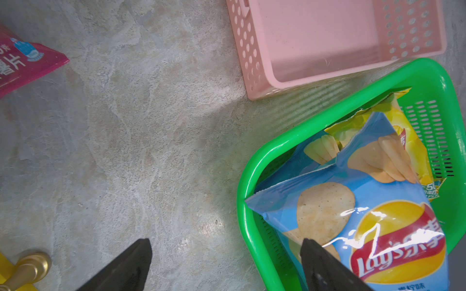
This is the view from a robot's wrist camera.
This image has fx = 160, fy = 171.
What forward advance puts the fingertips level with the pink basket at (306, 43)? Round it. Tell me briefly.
Approx. 10 inches.

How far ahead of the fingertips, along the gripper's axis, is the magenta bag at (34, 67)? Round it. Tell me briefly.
Around 4 inches forward.

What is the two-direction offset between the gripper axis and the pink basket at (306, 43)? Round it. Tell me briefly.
You'd move 5 inches to the right and 5 inches up.

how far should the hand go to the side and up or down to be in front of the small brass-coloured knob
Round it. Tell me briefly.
You'd go 8 inches to the left and 4 inches down.

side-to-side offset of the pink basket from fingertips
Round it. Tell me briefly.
Roughly 5 inches to the right for the pink basket.

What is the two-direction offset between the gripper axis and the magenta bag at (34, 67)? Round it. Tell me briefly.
It's 7 inches to the left and 3 inches up.

